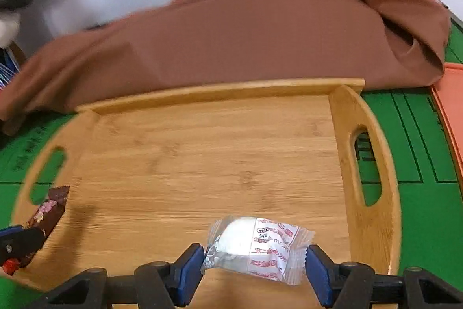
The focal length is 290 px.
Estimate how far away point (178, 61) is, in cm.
34.5
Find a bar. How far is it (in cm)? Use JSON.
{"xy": [50, 209], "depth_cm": 20.1}
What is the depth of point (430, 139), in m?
0.273
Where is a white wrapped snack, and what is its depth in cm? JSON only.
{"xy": [259, 248], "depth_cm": 13.5}
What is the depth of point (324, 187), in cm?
24.2
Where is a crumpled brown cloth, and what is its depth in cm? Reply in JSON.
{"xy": [238, 34], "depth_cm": 35.1}
